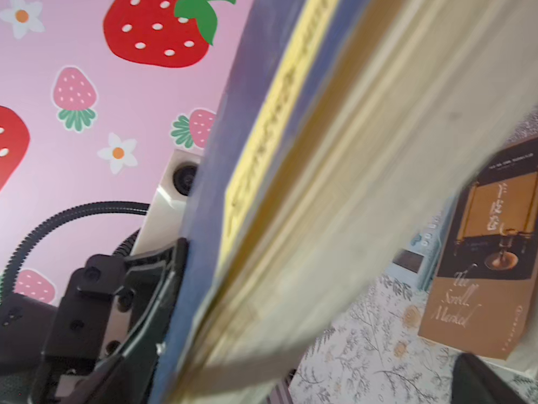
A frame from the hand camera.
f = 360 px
Sliding the camera sideways to centre the brown paperback at (x=505, y=209), which way should it move, right or left?
Right

If someone looks at this photo as it is, which side, left or right, should they search for the brown paperback at (x=505, y=209)?
Right

